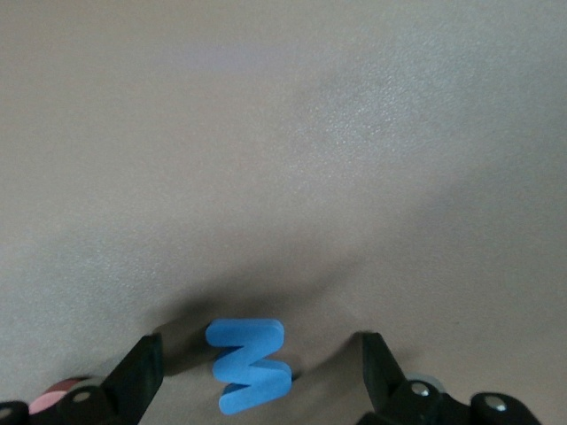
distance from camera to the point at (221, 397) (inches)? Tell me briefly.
Depth: 5.7 in.
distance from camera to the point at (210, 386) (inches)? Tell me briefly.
Depth: 5.9 in.
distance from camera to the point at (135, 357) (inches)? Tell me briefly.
Depth: 5.0 in.
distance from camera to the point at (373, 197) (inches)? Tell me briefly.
Depth: 5.8 in.
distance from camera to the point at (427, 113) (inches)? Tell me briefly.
Depth: 5.7 in.
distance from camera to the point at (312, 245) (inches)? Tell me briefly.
Depth: 5.8 in.
